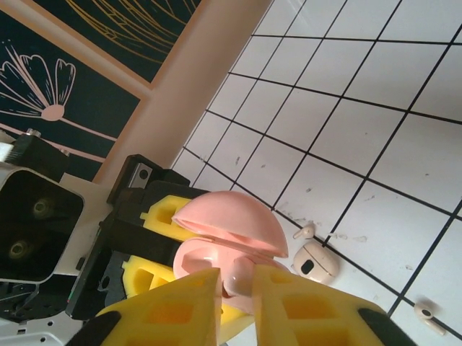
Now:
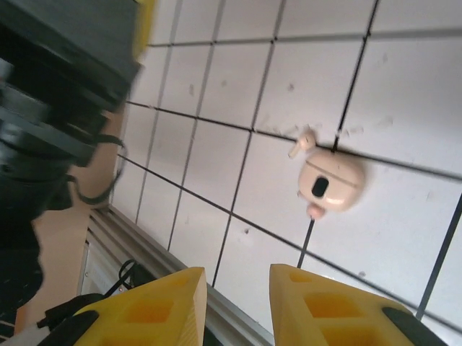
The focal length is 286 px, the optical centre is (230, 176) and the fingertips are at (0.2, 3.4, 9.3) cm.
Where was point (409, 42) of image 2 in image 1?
[392, 192]
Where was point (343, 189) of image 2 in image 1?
[322, 274]
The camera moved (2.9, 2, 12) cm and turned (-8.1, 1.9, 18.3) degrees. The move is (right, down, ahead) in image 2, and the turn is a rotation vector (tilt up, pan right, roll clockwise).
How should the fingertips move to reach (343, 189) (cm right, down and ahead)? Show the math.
Same point in image 1: (322, 274)
Lens distortion: small
With the camera's turn undone = (322, 274) rotated by (8.1, -1.9, -18.3) degrees = (328, 200)
Disparity in x = 328 − 343 = -15 px
Pixels from centre = 328 − 230 = 98 px
Depth = (focal length × move right − pixels from centre × move ahead) / disparity = (286 × 2.9 − 98 × 12) / (-15) = (829.4 − 1176) / (-15) = -346.6 / (-15) = 23.1 cm
Right of the camera = (x − centre x) × depth / focal length = (343 − 230) × 23.1 / 286 = 9.1 cm
Down from the camera = (y − centre y) × depth / focal length = (189 − 176) × 23.1 / 286 = 1.1 cm
From the fingertips = (right, down, depth) − fingertips = (9.1, 1.1, 23.1) − (0.2, 3.4, 9.3) = (8.9, -2.3, 13.8) cm
Between the fingers? no
